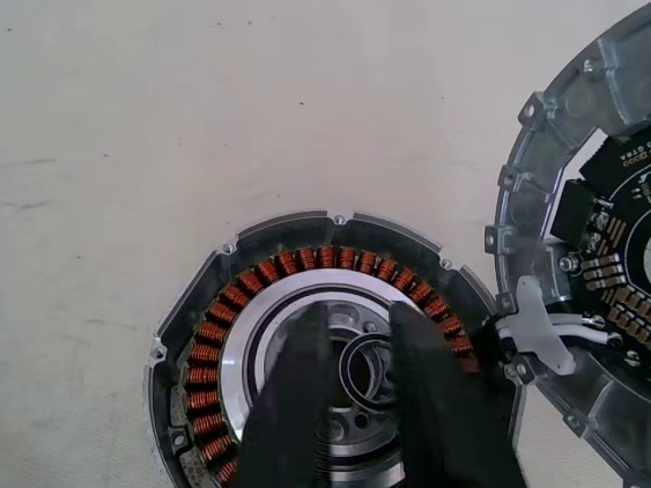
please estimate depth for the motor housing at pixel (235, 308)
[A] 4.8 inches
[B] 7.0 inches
A
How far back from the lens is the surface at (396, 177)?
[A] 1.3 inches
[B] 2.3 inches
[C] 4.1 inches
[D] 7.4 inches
D
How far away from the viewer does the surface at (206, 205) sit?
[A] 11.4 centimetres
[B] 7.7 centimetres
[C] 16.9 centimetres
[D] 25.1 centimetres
C
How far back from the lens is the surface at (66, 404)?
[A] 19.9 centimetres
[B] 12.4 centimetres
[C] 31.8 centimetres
B
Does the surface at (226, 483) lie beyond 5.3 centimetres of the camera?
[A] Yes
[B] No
A
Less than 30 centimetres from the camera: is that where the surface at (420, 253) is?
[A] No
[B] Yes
B
